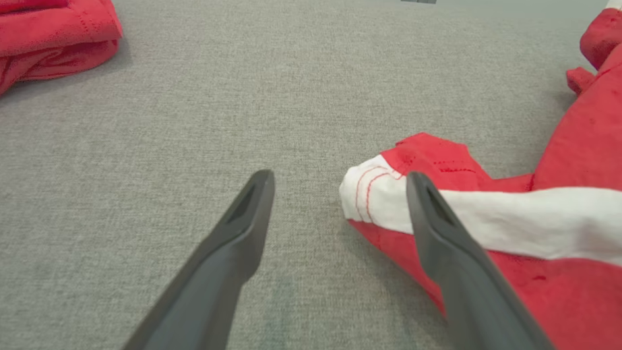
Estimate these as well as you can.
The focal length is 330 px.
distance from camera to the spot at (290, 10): 32 centimetres
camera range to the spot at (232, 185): 18 centimetres
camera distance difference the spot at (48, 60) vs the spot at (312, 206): 5 centimetres
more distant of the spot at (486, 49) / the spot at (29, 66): the spot at (486, 49)
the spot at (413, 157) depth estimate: 17 centimetres
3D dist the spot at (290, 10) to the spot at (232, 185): 22 centimetres
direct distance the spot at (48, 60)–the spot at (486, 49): 34 centimetres
